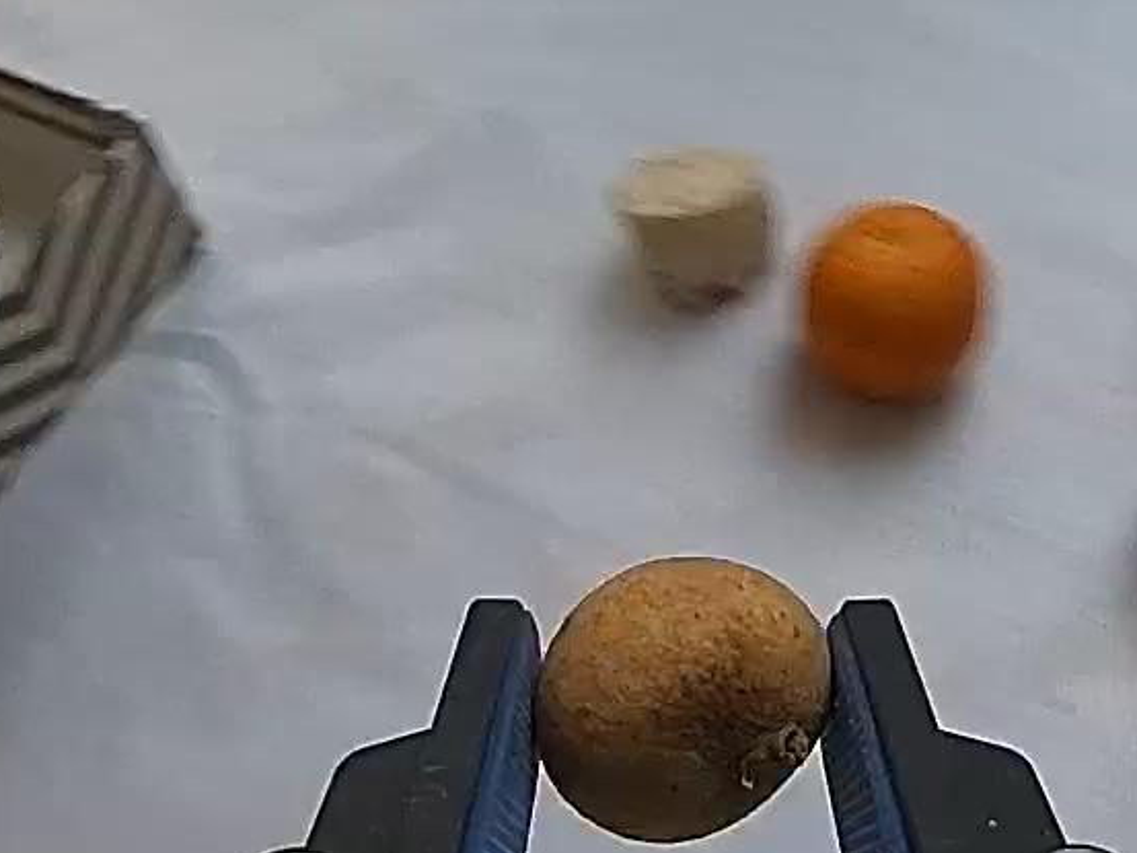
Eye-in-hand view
1. Starting at the camera, which would the arm touch after the longer straight move, the small round tan-brown fruit near (685, 683) or the orange near (891, 276)?
a) the orange
b) the small round tan-brown fruit
a
2. If this photo were rotated 180 degrees, would the orange near (891, 276) end up left of centre?
a) no
b) yes
b
3. If the photo were rotated 180 degrees, would the orange near (891, 276) be to the left or right of the small round tan-brown fruit near (685, 683)?
a) right
b) left
b
4. If an ultrasonic sensor beside the lens pinged both, which echo would return first: the small round tan-brown fruit near (685, 683) or the orange near (891, 276)?
a) the small round tan-brown fruit
b) the orange
a
